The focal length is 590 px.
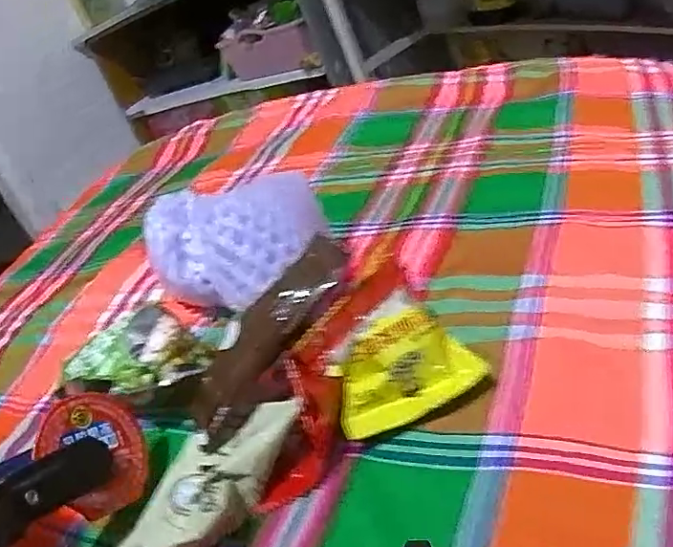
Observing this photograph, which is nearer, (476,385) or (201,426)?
(476,385)

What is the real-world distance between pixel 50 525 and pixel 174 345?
9.7 cm

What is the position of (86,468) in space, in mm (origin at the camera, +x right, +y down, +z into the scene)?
(-89, 66, 187)

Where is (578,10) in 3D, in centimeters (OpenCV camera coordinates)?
(47.4, -55.5, 103.2)

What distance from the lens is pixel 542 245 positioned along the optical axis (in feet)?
0.850

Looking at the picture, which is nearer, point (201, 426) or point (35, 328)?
point (201, 426)

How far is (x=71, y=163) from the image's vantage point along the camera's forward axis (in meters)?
1.431

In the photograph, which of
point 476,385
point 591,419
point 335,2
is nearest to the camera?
point 591,419

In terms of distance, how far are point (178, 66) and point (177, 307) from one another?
4.174ft

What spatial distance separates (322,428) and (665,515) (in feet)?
0.381

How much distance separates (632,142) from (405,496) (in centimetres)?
25.8

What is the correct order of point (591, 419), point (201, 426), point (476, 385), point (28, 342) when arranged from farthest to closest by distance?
point (28, 342) > point (201, 426) > point (476, 385) > point (591, 419)

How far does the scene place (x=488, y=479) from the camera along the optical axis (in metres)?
0.171

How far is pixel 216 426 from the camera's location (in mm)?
213

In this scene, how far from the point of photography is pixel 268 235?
0.803ft

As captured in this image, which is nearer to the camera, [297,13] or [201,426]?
[201,426]

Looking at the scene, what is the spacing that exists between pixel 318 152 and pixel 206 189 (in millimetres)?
96

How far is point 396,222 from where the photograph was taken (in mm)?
319

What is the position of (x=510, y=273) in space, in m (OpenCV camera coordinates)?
(0.075, -0.002, 0.249)

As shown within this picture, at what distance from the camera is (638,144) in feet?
1.028

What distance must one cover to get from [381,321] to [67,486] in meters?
0.124

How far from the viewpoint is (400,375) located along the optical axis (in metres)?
0.201

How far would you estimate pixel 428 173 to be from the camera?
0.358m
